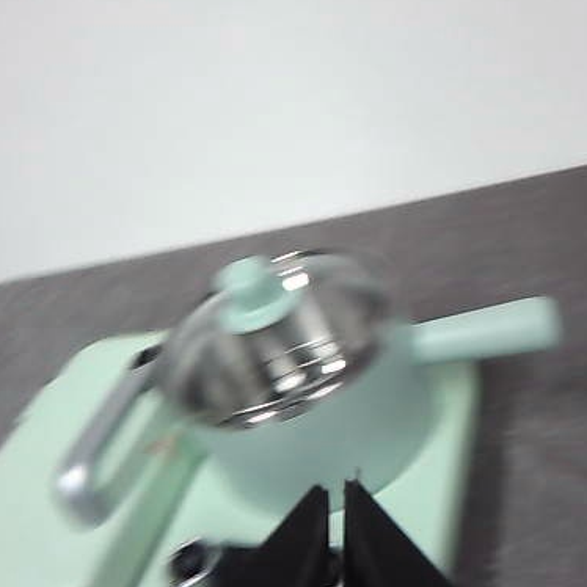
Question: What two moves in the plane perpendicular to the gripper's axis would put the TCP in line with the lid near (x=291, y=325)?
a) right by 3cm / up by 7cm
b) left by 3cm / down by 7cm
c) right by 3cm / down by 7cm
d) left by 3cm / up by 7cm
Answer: b

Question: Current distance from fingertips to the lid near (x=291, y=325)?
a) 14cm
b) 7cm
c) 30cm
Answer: c

